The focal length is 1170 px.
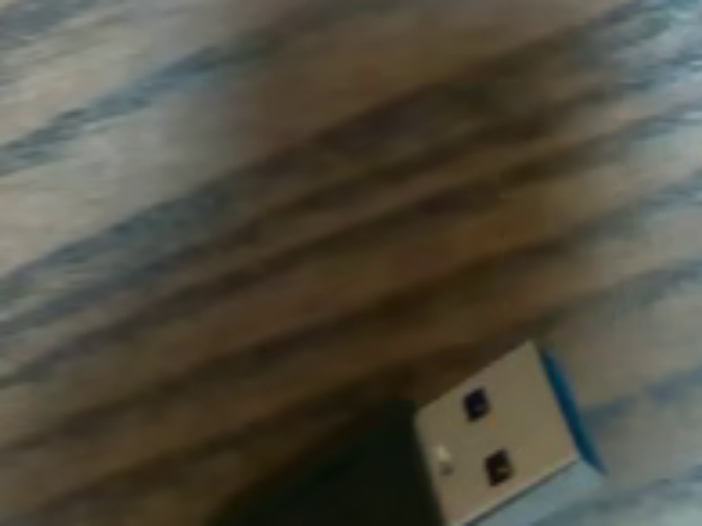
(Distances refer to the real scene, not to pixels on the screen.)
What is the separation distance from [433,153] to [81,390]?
0.127 feet

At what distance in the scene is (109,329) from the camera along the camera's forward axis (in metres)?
0.105

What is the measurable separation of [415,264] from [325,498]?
2.2 centimetres

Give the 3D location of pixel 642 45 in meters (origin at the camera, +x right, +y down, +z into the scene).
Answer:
(0.023, -0.018, 0.097)

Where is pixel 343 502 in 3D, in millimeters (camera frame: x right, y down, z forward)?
(-1, 20, 100)

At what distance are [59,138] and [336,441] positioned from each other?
37 millimetres

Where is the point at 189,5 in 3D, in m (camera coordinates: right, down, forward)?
(-0.014, -0.022, 0.099)

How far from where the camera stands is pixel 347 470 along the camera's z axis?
0.335 feet

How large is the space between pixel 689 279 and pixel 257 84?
0.040m

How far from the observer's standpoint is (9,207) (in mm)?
104

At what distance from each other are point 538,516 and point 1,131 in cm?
5.7

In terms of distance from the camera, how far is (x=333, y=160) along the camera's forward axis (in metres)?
0.101

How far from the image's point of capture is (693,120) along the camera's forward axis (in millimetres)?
98

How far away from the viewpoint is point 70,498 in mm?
108

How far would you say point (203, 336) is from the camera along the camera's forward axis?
10.5 cm

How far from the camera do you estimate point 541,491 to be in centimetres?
9.3

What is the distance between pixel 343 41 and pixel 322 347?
27mm

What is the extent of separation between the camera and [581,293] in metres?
0.101
